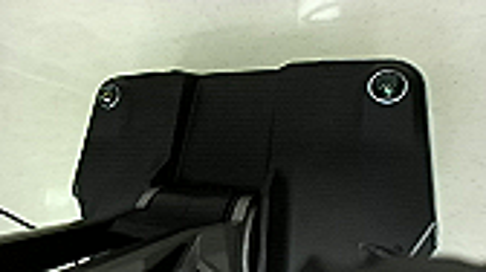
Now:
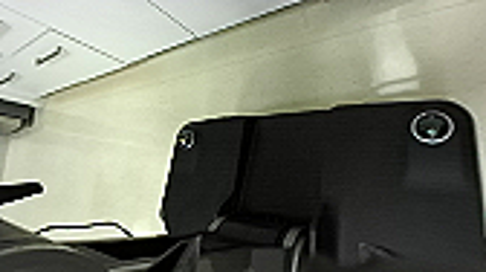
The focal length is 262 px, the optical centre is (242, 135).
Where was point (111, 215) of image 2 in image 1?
[6, 195]
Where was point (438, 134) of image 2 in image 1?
[392, 94]
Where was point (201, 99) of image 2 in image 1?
[128, 56]
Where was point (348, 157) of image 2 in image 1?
[303, 117]
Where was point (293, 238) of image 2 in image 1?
[244, 209]
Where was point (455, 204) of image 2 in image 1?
[405, 163]
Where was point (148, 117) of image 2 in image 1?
[59, 74]
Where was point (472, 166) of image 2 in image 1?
[423, 126]
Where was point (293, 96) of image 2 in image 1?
[237, 59]
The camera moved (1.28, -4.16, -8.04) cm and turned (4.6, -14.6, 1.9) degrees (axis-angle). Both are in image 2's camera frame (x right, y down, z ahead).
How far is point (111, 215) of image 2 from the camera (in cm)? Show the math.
In image 1: (6, 195)
Lens distortion: small
With the camera's turn undone = (6, 195) rotated by (-4.6, 14.6, -1.9) degrees = (105, 212)
Disparity in x = 105 − 111 = -6 px, too small to triangulate
Depth by eye ≈ 127.7 cm
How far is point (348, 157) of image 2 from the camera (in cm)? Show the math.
In image 1: (303, 117)
Lens distortion: small
With the camera's turn undone = (303, 117) rotated by (-4.6, 14.6, -1.9) degrees = (379, 134)
Disparity in x = 379 − 348 = 31 px
Pixels from centre = 379 − 242 = 137 px
Depth = (focal length × move right − pixels from centre × move ahead) ÷ disparity = (262 × 1.28 − 137 × (-8.04)) ÷ 31 = (335.36 − (-1101.48)) ÷ 31 = 1436.84 ÷ 31 = 46.3 cm
